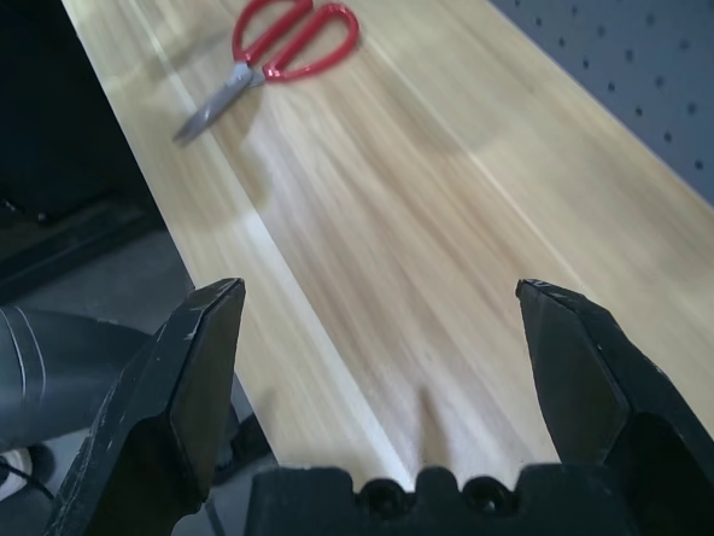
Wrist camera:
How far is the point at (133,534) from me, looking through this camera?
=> Roughly 7.1 cm
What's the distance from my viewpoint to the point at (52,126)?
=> Roughly 79.5 cm
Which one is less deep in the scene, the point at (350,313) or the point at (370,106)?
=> The point at (350,313)
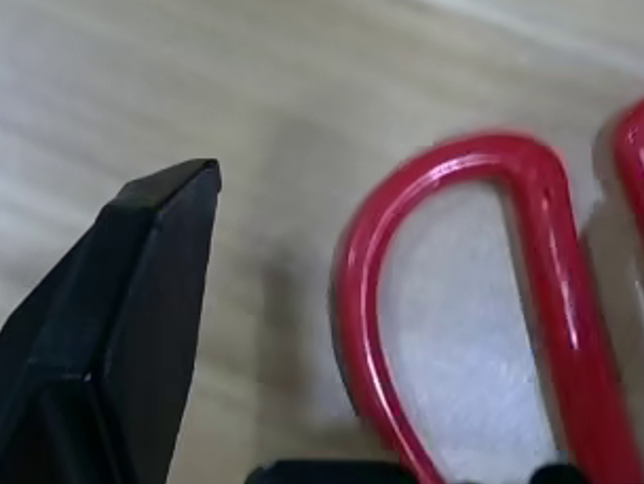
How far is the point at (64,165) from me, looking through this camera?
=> Roughly 14.0 cm
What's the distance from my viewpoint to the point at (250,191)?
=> Roughly 13.9 cm
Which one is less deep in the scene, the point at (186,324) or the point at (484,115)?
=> The point at (186,324)
